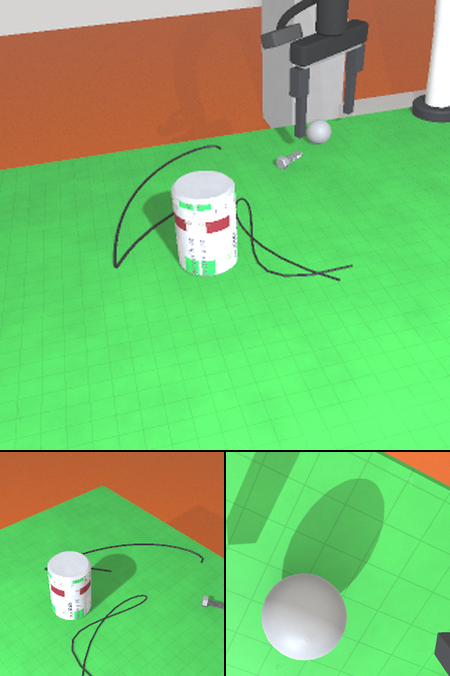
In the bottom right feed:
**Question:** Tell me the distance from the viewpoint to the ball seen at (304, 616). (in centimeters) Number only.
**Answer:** 13.0

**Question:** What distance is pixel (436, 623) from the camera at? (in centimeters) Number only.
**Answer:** 19.0

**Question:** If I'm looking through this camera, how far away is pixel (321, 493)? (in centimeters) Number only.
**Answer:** 15.2

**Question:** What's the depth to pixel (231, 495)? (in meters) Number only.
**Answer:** 0.144

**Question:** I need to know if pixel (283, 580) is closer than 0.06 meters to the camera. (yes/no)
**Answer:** no

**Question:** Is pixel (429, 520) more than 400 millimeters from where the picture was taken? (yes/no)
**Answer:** no

